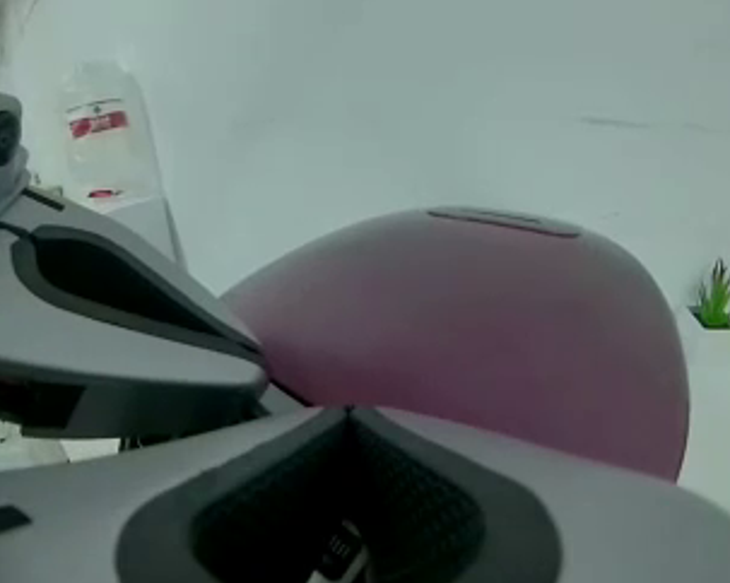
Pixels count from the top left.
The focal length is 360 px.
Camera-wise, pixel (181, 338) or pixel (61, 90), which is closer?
Looks like pixel (181, 338).
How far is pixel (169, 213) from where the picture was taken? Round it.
Looks like 48 in.
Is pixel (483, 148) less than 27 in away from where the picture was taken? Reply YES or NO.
YES
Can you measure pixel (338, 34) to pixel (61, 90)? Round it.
~42 in
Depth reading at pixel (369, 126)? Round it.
The depth is 25 in.
